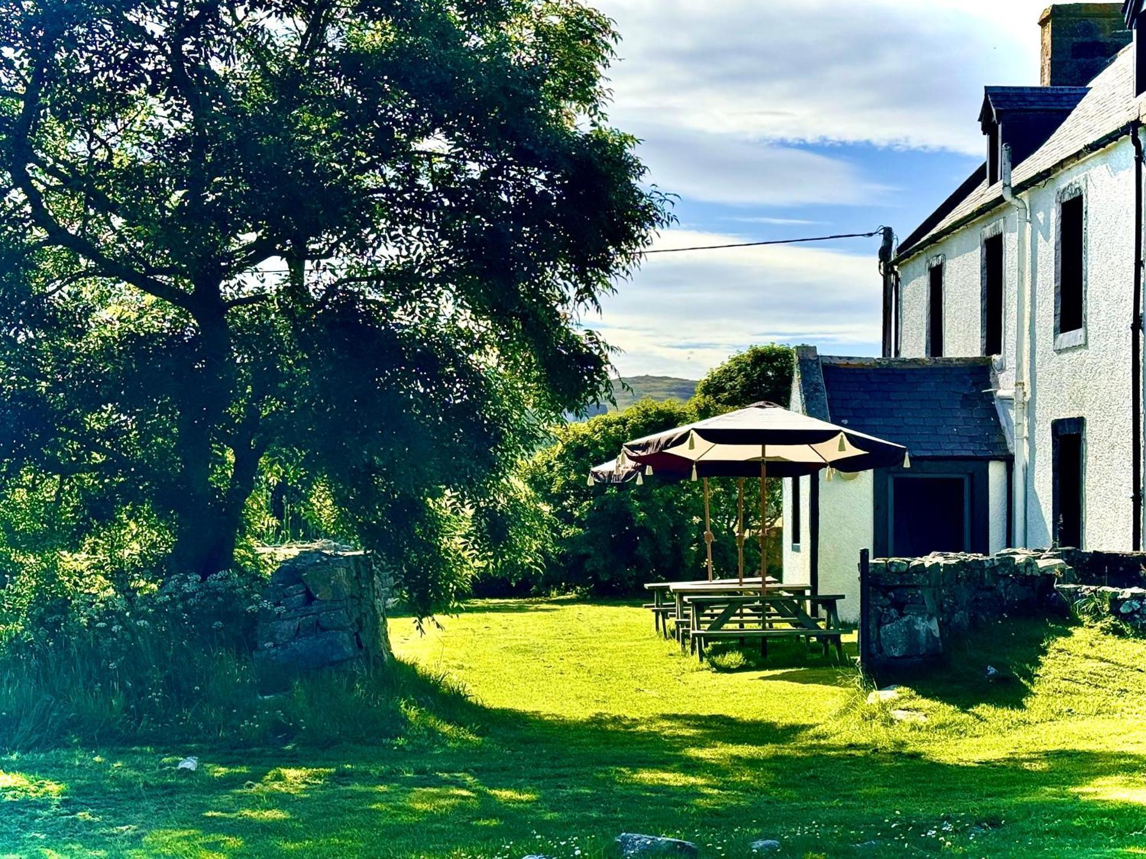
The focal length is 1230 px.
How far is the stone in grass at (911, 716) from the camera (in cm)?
1113.3
